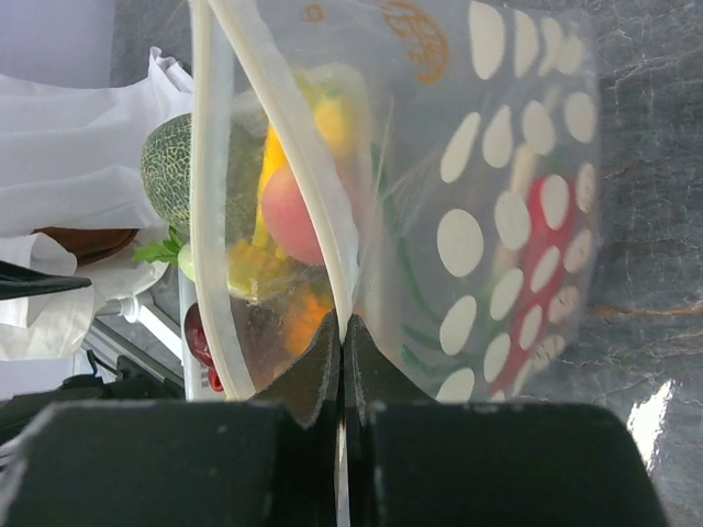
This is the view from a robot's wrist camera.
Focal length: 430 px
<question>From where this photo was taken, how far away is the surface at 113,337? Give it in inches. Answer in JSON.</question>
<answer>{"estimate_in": 32.2}</answer>
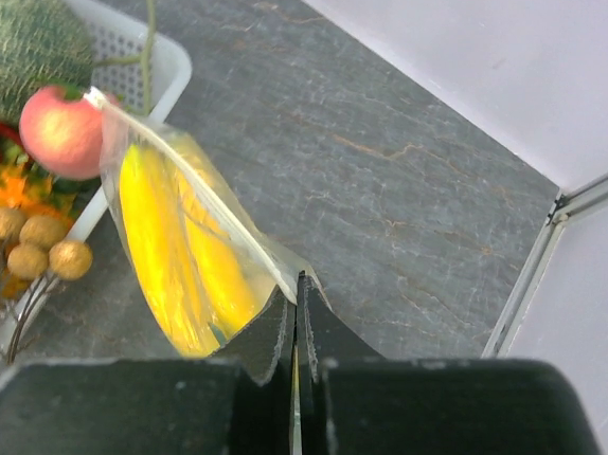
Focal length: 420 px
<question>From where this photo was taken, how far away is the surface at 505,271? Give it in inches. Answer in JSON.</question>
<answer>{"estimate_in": 20.2}</answer>
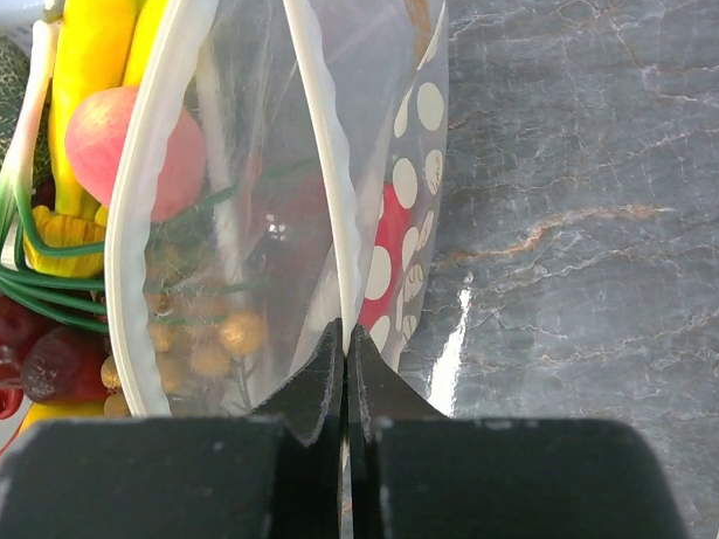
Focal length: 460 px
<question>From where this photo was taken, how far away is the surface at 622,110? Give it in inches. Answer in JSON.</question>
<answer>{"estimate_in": 13.3}</answer>
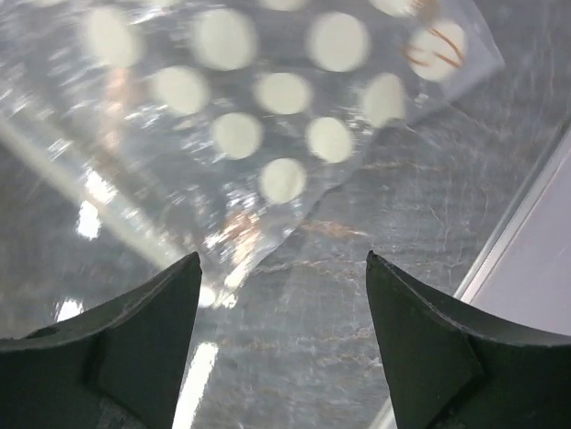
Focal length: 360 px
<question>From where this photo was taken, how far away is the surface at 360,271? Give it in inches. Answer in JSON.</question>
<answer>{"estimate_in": 10.7}</answer>
